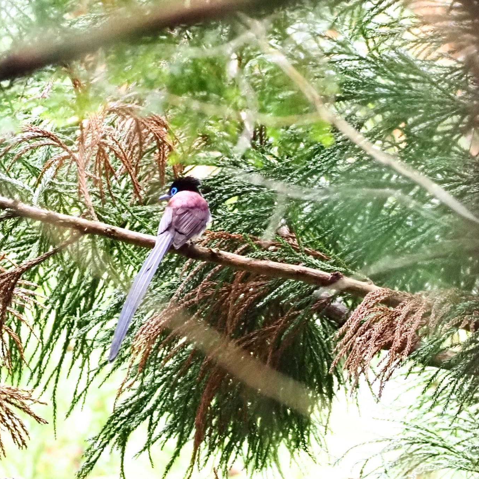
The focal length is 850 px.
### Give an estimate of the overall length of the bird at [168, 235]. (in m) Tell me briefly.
Lengthwise, the bird at [168, 235] comes in at around 0.30 m.

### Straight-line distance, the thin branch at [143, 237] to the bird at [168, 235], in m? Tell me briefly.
Between the thin branch at [143, 237] and the bird at [168, 235], the distance is 0.06 m.

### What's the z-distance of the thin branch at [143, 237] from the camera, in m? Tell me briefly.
The thin branch at [143, 237] sits 1.22 m from the camera.

